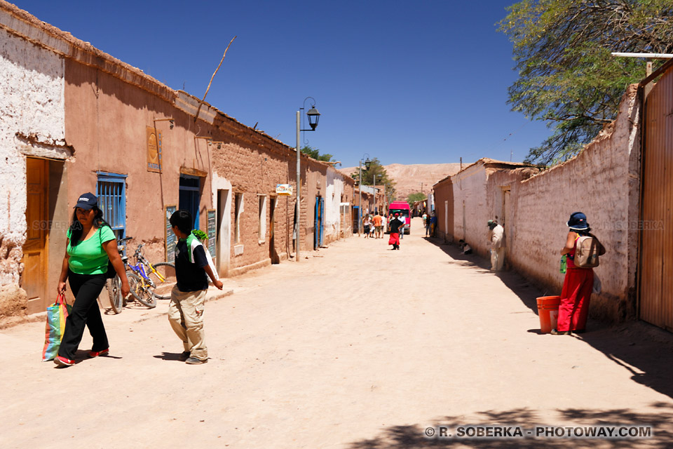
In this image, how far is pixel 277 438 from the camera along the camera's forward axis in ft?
11.7

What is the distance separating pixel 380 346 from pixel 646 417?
3.15 metres

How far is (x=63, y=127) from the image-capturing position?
7.40 meters

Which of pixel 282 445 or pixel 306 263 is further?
pixel 306 263

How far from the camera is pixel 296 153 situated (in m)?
19.9

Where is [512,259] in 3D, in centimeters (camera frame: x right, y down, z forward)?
(479, 97, 1474)

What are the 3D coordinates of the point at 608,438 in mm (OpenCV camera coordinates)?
(1702, 1338, 3387)

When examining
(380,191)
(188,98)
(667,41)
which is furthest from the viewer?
(380,191)

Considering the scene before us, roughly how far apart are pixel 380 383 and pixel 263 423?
53.2 inches

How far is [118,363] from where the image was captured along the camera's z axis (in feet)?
17.8

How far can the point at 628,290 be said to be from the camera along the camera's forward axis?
6602mm

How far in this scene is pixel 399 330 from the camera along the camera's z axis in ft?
24.3

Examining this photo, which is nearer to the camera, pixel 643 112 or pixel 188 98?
pixel 643 112

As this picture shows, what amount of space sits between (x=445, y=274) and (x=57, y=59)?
1050cm

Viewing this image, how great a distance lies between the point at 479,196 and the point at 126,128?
1523cm

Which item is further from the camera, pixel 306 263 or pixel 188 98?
pixel 306 263

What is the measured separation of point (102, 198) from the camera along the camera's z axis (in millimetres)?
8414

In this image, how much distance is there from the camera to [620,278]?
682 cm

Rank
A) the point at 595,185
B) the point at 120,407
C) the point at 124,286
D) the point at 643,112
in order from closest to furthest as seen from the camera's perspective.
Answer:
the point at 120,407 → the point at 124,286 → the point at 643,112 → the point at 595,185

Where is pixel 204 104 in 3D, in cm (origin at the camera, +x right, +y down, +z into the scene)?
(-291, -264, 1188)

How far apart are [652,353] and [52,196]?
7.54 m

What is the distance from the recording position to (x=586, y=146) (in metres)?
8.59

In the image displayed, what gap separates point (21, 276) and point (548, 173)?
9529mm
